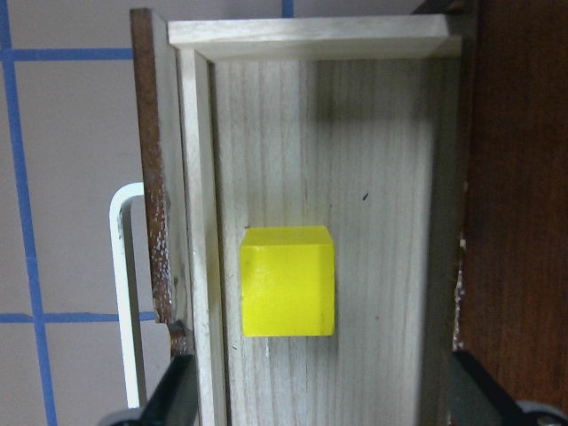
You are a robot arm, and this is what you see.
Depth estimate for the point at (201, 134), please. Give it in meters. 0.216 meters.
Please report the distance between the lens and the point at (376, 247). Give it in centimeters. 25.8 centimeters.
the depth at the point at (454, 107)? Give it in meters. 0.241 meters.
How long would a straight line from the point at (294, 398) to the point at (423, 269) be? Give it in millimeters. 122 millimeters.
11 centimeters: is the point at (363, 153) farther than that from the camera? Yep.
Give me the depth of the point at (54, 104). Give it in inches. 14.2 inches.
